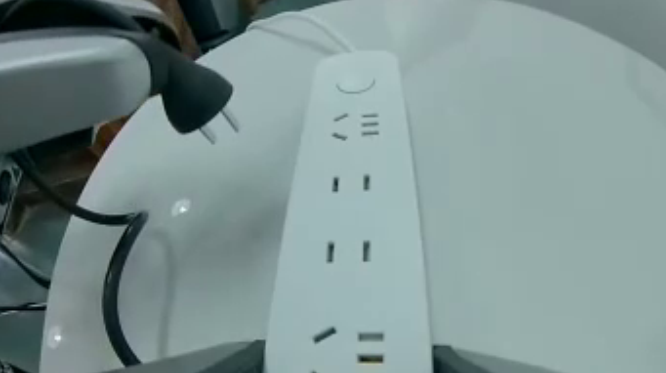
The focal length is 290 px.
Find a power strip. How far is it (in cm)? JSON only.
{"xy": [350, 235], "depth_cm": 10.2}
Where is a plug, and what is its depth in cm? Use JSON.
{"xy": [194, 94], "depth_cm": 9.2}
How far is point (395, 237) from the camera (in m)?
0.101
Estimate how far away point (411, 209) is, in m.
0.104
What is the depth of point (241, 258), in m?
0.142
